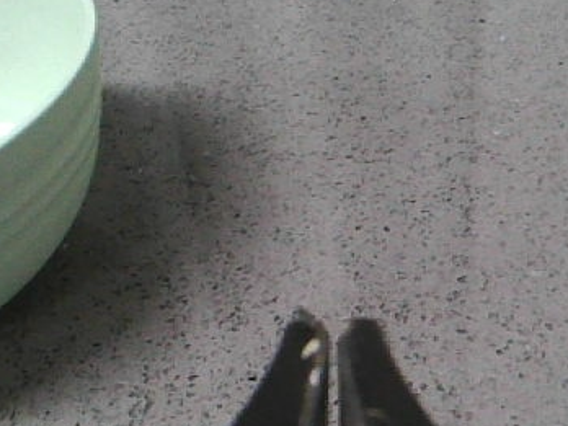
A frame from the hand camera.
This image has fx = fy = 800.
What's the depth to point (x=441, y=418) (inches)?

9.9in

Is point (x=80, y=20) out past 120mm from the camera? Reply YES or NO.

YES

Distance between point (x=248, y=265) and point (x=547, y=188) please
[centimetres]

12.7cm

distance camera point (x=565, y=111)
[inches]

14.3in

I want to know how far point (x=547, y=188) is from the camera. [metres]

0.325m

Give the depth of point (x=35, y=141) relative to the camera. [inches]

9.3in

